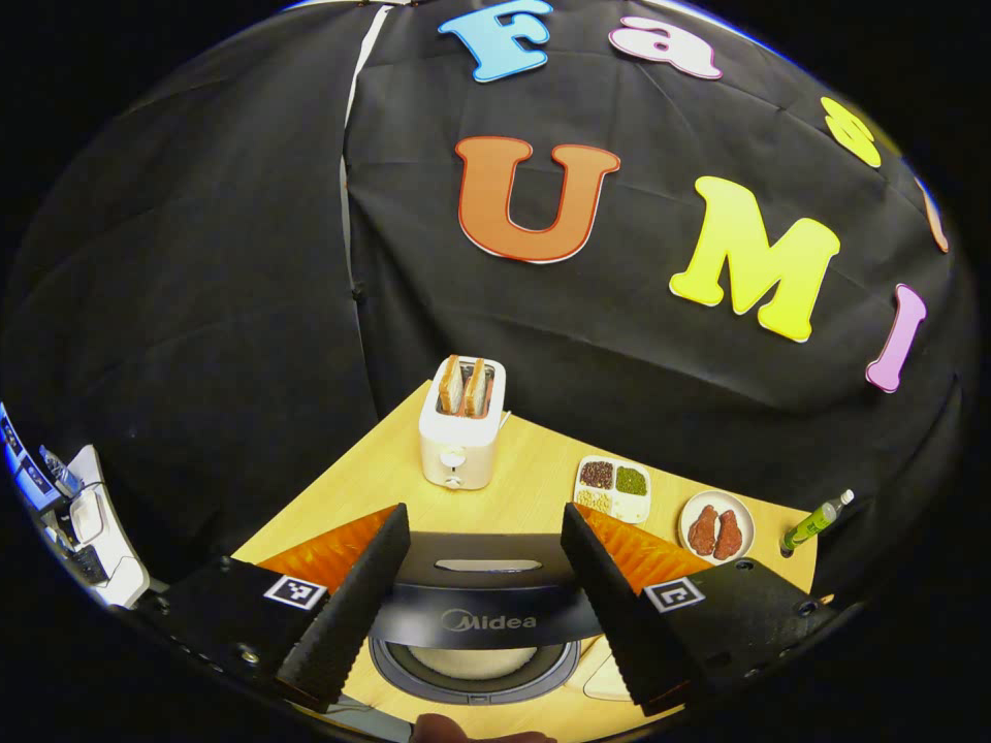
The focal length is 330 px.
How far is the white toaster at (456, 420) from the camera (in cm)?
45.5
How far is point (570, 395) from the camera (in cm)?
71.0
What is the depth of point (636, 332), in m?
0.58
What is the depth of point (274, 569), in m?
0.07
